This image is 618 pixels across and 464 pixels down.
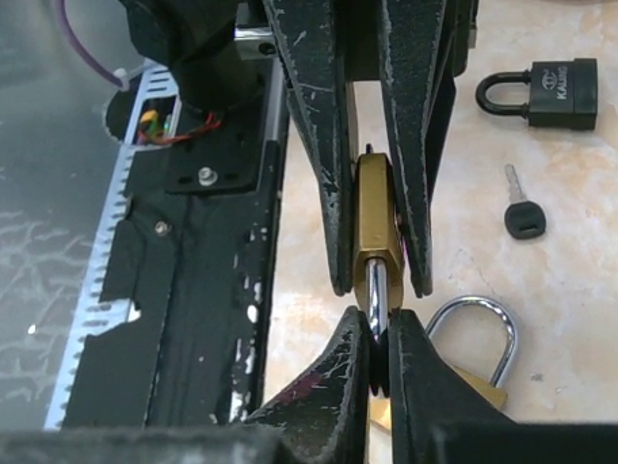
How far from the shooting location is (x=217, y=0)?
0.40 m

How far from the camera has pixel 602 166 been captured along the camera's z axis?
387mm

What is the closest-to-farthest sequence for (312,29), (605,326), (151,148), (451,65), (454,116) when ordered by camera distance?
1. (312,29)
2. (451,65)
3. (605,326)
4. (454,116)
5. (151,148)

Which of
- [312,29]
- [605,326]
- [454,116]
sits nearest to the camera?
[312,29]

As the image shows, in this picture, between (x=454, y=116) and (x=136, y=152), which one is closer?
(x=454, y=116)

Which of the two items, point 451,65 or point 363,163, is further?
point 451,65

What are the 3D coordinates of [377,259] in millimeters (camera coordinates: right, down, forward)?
(17, 7, 139)

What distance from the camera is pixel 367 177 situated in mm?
148

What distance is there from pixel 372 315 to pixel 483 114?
13.55 inches

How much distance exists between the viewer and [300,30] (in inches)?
5.55

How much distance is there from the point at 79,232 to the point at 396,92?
14.64 inches

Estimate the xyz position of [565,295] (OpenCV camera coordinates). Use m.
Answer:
(0.161, 0.039, 0.347)

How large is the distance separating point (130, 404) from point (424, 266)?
279 mm

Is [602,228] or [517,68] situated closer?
[602,228]

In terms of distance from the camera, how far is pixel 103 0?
24.30 inches

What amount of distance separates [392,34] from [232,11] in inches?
11.81

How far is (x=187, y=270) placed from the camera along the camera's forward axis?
423 millimetres

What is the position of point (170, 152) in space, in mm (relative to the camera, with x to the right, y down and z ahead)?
(-106, -62, 483)

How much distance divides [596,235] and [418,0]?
0.28 m

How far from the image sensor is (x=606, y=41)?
446mm

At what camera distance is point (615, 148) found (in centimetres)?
39.2

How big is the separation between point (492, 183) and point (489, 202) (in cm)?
1.7

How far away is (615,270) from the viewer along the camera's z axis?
13.63 inches
